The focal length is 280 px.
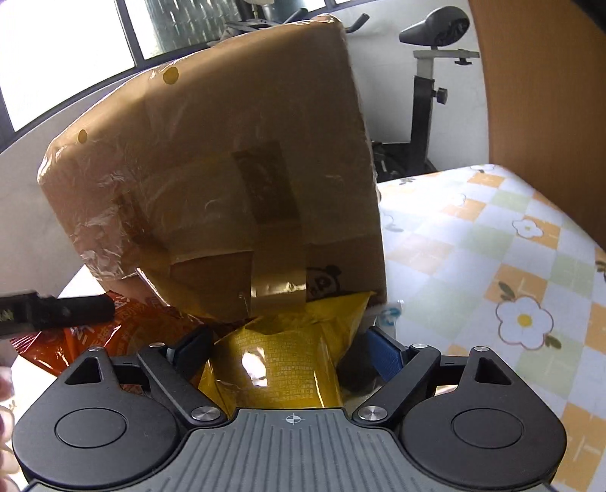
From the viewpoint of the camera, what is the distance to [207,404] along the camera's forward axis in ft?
0.201

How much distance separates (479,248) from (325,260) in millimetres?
191

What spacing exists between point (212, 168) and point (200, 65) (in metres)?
0.066

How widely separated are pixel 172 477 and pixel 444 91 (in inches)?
39.02

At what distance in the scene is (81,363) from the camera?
6.9 cm

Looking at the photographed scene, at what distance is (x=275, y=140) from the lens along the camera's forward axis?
0.495ft

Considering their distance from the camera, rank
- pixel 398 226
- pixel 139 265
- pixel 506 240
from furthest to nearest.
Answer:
pixel 398 226, pixel 506 240, pixel 139 265

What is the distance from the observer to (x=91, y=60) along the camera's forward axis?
2.753 feet

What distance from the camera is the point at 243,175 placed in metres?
0.167

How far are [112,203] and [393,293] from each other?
0.259 meters

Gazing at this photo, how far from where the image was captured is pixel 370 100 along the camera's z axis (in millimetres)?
1124

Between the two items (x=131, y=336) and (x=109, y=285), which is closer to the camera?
(x=131, y=336)

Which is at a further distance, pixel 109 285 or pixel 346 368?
pixel 109 285

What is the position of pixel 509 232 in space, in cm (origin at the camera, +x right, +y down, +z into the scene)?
(25.9, -3.8, 26.4)

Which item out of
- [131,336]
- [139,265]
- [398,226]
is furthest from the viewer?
[398,226]

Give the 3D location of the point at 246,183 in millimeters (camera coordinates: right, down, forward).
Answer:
(-28, -50, 170)

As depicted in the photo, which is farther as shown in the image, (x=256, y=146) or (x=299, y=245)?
(x=299, y=245)

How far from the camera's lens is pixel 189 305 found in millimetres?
210

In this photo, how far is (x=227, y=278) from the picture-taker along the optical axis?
0.221 metres

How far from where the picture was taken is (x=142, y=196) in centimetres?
18.5

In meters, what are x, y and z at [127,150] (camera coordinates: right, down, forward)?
(-0.113, -0.079, 0.161)

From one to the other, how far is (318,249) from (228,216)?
66 mm

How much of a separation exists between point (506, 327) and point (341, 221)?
16.6 centimetres
